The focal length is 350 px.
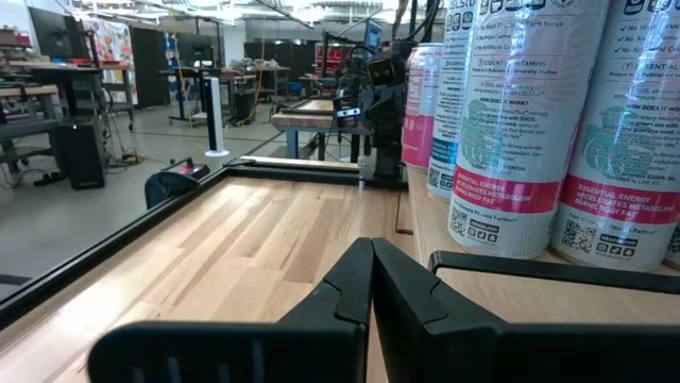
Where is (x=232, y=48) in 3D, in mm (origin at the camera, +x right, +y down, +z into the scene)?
(-1637, -2171, 5100)

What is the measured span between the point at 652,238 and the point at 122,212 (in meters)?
3.221

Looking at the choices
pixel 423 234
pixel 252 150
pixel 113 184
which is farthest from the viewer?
pixel 252 150

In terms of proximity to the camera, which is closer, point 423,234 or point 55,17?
point 423,234

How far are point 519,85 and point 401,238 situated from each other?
396mm

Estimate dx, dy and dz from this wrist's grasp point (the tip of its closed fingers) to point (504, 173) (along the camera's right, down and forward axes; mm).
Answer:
(73, -29, 66)

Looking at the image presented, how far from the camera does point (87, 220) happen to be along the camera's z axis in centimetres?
258.4

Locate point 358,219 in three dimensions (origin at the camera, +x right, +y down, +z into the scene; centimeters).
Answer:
(2.8, 4.4, 59.5)

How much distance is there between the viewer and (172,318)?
1.152ft

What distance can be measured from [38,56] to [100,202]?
1.883 m

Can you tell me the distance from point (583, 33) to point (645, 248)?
10.7 centimetres

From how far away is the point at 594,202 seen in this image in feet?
0.557

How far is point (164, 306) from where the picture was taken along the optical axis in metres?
0.368

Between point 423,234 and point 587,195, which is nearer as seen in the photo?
point 587,195

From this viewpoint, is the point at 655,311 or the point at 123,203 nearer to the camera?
the point at 655,311

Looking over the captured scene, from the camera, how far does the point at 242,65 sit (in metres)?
5.050

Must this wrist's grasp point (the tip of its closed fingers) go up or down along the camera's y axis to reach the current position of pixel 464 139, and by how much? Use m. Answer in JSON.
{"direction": "up", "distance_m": 0.049}

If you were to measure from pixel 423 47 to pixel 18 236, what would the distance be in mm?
3070

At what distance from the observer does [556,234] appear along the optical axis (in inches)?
7.53

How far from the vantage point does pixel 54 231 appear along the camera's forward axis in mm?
2407

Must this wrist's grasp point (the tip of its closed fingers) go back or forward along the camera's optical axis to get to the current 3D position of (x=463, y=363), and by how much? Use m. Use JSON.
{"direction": "back", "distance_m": 0.065}

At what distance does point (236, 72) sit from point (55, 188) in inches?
108.26

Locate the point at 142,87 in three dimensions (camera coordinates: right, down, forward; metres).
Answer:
(-2.881, -1.539, 4.936)

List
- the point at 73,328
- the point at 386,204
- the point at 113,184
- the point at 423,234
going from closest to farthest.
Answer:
the point at 423,234
the point at 73,328
the point at 386,204
the point at 113,184

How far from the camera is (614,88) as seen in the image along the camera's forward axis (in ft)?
0.511

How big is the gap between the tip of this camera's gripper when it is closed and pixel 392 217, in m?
0.506

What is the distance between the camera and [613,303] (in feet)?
0.522
